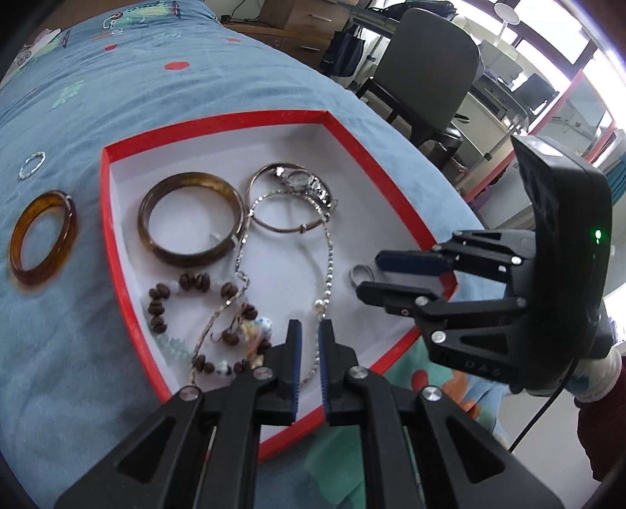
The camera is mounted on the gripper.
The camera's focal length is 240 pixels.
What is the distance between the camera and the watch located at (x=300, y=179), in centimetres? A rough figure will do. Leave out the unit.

19

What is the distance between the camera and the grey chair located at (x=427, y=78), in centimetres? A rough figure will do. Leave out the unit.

62

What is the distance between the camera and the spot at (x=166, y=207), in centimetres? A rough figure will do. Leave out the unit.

15

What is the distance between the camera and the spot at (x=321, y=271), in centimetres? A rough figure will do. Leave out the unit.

17

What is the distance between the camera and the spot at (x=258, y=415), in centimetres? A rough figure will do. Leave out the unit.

7

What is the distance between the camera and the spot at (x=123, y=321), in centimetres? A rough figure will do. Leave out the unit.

10

